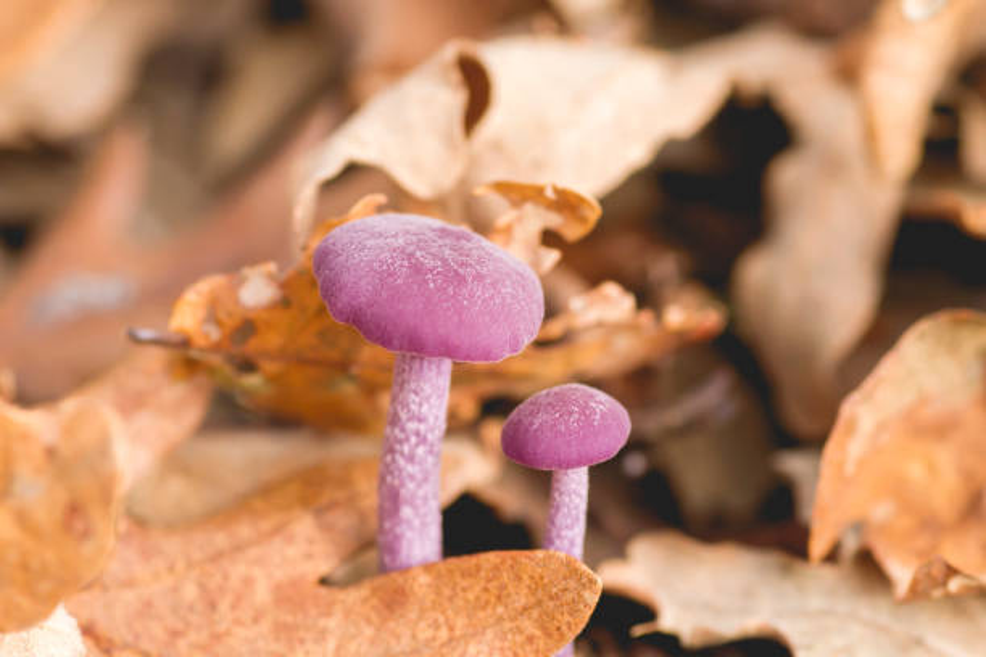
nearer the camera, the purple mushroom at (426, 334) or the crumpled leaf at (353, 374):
purple mushroom
